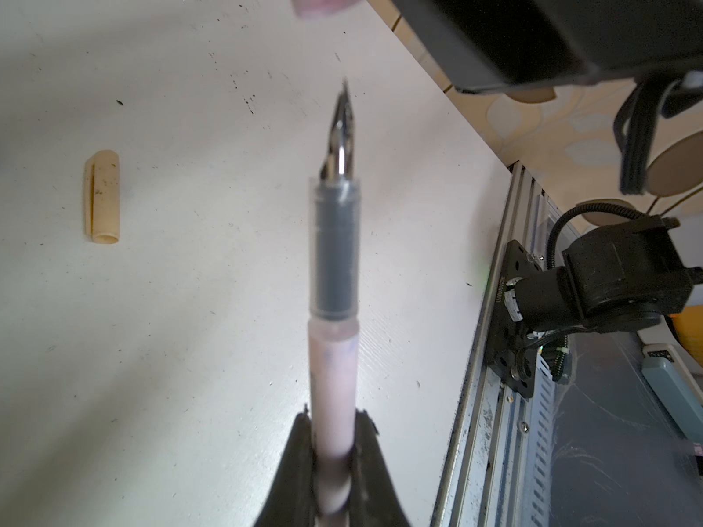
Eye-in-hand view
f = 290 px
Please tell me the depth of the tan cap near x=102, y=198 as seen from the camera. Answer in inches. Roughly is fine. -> Around 7 in
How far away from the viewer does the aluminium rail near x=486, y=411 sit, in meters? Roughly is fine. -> Around 0.29 m
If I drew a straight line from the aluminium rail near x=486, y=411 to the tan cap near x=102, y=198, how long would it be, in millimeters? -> Around 358 mm
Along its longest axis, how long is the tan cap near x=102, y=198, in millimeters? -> Around 58 mm
